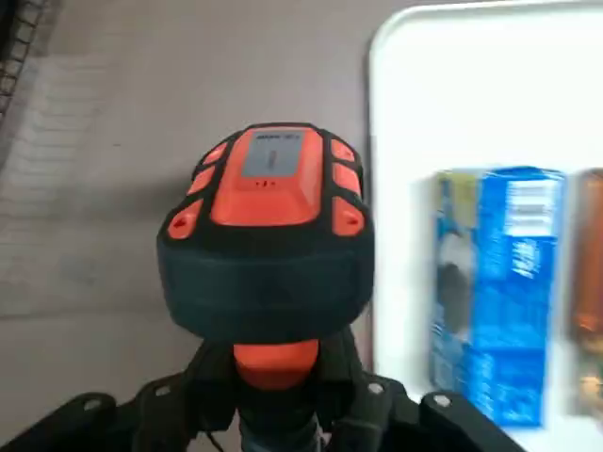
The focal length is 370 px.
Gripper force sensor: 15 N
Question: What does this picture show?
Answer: A black and orange device with a grey panel is seen above a robot's gripper, beside a white tray holding a blue package and a brownish item on a grey surface.

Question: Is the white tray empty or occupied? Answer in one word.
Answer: Occupied

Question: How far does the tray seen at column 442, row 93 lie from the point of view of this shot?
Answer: 0.260 m.

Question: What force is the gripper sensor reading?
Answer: 15 N

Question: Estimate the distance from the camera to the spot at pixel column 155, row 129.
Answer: 0.274 m.

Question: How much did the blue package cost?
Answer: Can't tell from the photo

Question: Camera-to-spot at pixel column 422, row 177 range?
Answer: 0.273 m.

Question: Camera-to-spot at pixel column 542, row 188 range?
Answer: 0.216 m.

